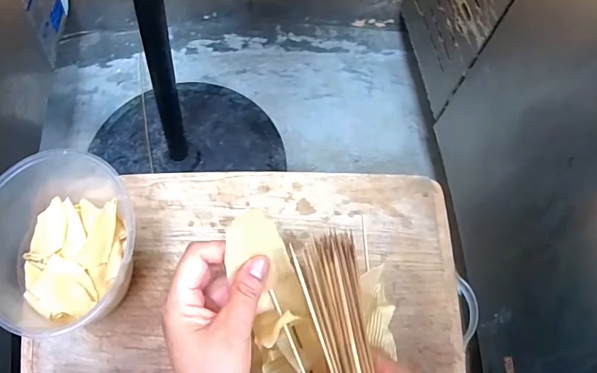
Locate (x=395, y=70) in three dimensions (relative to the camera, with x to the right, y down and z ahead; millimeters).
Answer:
(245, -306, 1122)

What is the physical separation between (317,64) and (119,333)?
2.743 ft

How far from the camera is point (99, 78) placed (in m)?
0.99

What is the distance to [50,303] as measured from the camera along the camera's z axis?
37.3 cm

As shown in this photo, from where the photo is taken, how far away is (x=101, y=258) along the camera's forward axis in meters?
0.39

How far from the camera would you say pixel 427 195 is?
1.710 ft

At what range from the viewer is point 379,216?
1.645 feet

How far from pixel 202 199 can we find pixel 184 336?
0.778 ft

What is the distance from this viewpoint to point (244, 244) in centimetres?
29.4

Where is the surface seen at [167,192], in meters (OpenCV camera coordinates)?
(-0.144, 0.003, 0.482)

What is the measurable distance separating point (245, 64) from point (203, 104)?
0.20 meters

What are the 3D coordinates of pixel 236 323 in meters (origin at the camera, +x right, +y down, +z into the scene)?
(-0.039, 0.084, 0.269)

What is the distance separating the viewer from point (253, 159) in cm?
87.9

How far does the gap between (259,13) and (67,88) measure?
0.48 meters

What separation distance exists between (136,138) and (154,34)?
14.35 inches

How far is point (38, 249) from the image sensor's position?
40.2 centimetres

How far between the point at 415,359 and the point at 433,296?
0.07 metres

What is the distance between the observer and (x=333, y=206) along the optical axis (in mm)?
499
